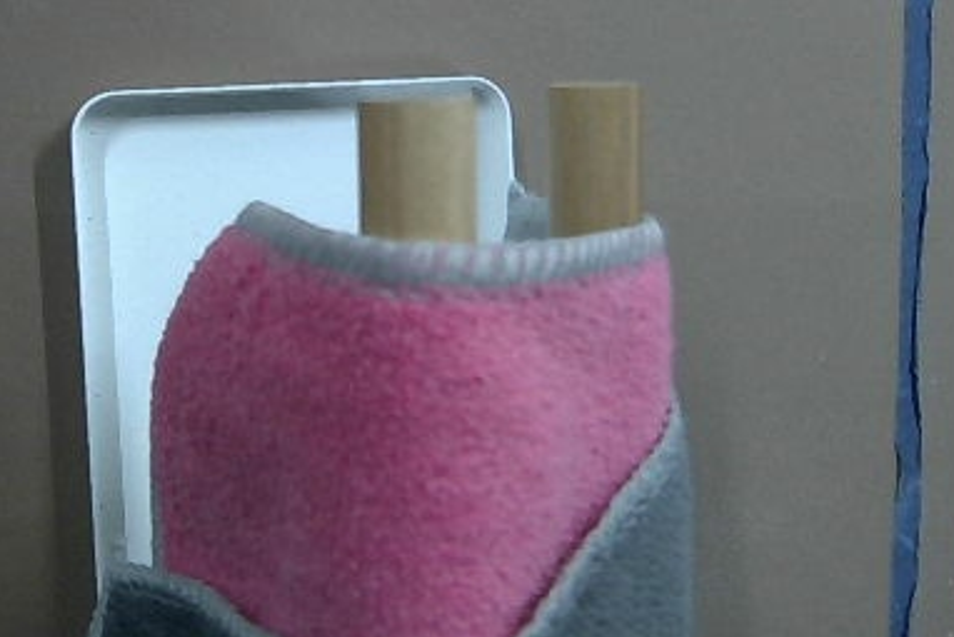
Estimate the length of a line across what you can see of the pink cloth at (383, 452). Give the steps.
Real span ~ 6.9 cm
Edge pixels: (153, 438), (631, 469)
Span in pixels = sqrt((631 - 153)**2 + (469 - 438)**2) = 479 px
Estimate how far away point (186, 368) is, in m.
0.167
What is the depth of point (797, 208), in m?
0.323
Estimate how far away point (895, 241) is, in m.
0.333
